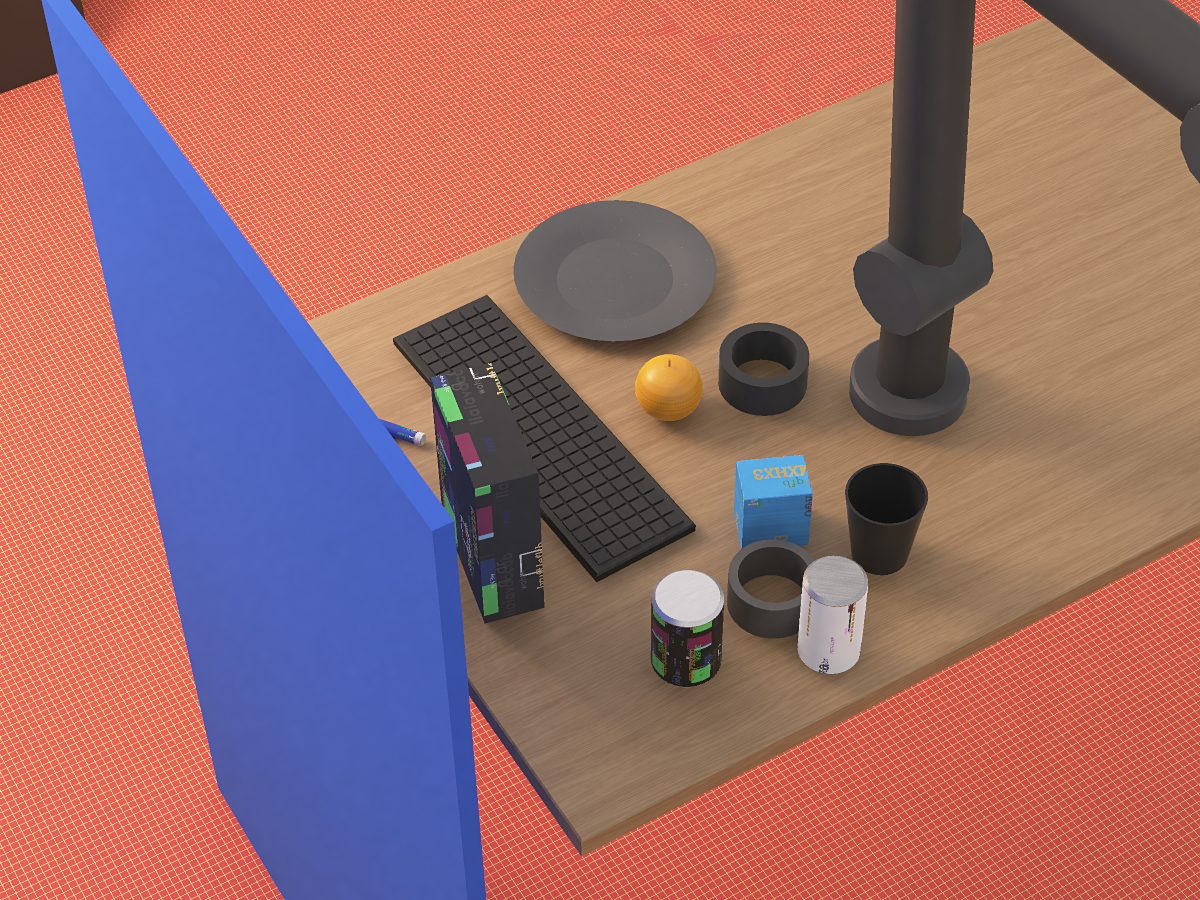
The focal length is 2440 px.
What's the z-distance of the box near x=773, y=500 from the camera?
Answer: 2.60 m or so.
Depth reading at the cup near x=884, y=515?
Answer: I'd estimate 2.65 m.
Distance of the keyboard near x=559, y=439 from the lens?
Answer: Estimated at 2.74 m.
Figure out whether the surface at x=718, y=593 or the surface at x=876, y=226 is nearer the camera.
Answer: The surface at x=718, y=593 is nearer the lens.
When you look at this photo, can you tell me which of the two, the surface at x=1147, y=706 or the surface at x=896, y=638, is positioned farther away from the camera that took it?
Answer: I think the surface at x=1147, y=706.
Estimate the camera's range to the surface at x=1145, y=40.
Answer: Close to 2.23 m.
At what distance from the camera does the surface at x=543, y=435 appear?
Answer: About 2.75 m.
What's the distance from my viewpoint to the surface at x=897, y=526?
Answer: Depth: 2.55 m.
